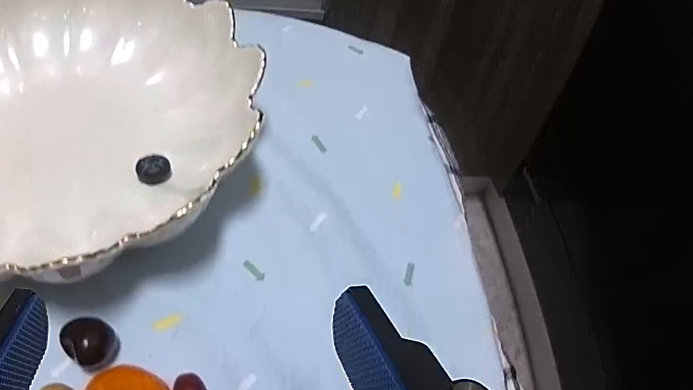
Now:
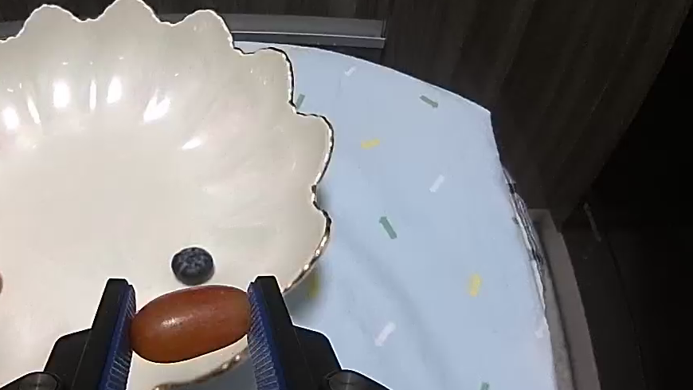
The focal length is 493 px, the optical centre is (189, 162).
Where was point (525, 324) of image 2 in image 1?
[444, 218]
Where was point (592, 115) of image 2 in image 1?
[525, 84]
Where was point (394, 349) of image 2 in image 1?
[327, 237]
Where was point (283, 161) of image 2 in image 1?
[227, 84]
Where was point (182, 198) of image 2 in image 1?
[144, 123]
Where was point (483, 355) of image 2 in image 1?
[407, 241]
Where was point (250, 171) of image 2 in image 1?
[200, 97]
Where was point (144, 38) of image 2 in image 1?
out of view
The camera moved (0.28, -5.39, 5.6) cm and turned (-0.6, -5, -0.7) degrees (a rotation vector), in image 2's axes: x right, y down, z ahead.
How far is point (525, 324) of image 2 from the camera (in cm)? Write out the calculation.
Same point in image 1: (444, 218)
Lens distortion: too large to triangulate
Estimated depth ~ 21.5 cm
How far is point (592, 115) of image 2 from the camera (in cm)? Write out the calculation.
Same point in image 1: (525, 84)
Lens distortion: too large to triangulate
Estimated depth ~ 53.2 cm
